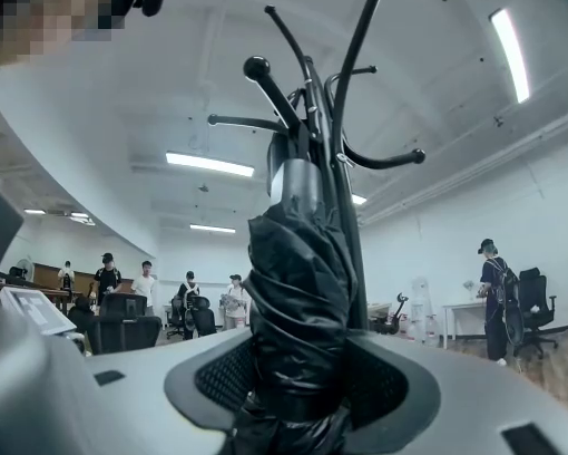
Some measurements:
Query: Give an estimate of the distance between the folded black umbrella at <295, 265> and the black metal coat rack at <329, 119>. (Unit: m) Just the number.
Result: 0.22
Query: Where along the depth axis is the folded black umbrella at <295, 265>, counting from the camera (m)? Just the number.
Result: 0.08
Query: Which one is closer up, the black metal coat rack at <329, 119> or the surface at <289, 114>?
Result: surface at <289, 114>
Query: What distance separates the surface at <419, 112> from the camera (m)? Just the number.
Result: 2.08
